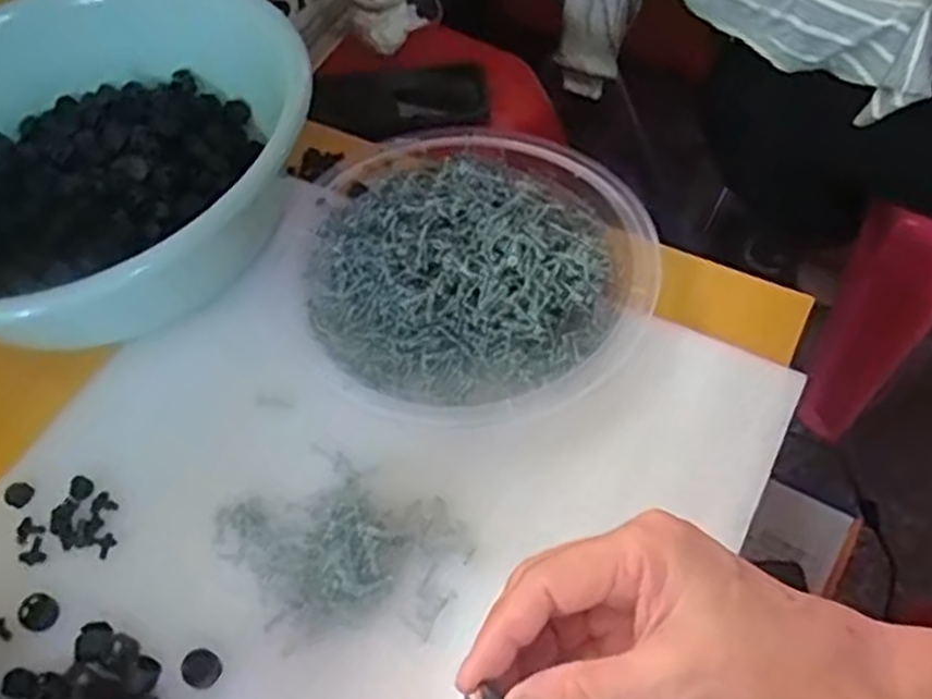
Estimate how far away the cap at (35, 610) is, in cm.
41.9
